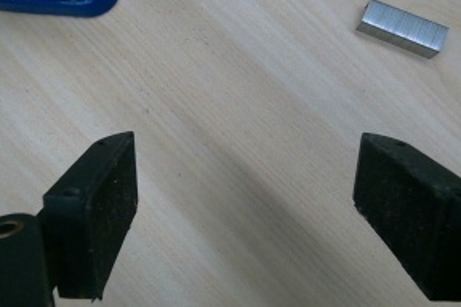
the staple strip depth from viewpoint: 15.2 centimeters
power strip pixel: no power strip in view
